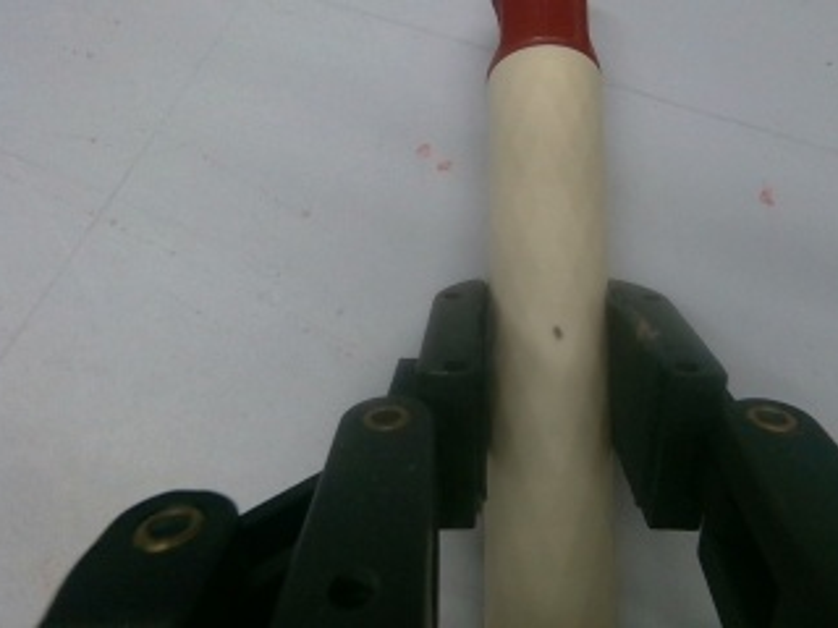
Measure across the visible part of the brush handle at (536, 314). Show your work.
True span: about 1.7 cm
Opposite edges: (496, 314), (603, 314)
Apparent span = 603 - 496 = 107 px
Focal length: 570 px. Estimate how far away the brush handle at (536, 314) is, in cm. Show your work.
Distance from the camera = focal length * true span / apparent span = 570 * 1.7 / 107 = 9.1 cm
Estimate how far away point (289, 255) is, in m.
0.12
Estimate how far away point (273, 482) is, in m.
0.11
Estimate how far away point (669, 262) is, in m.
0.12
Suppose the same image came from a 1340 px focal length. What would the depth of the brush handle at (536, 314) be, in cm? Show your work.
Distance from the camera = focal length * true span / apparent span = 1340 * 1.7 / 107 = 21.3 cm
